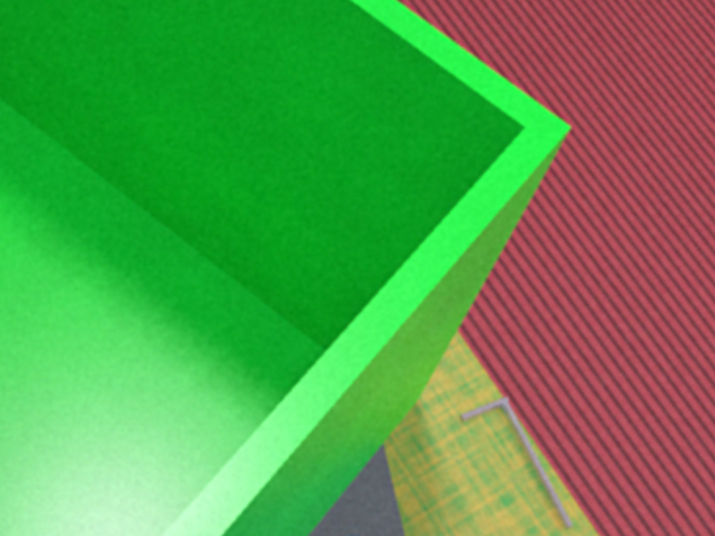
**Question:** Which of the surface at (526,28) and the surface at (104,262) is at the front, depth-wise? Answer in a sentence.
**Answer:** The surface at (104,262) is nearer.

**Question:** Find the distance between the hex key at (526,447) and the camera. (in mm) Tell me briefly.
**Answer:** Close to 582 millimetres.

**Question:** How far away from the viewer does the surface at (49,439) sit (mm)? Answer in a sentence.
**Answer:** I'd estimate 548 millimetres.

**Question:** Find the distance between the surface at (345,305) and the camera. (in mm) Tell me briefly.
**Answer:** Roughly 546 millimetres.

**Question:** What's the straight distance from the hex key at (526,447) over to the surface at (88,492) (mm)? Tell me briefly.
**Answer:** Looks like 189 millimetres.

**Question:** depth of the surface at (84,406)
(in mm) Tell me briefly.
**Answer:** Roughly 557 millimetres from the viewpoint.

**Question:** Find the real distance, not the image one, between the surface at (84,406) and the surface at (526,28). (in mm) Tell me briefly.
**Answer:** About 1272 millimetres.

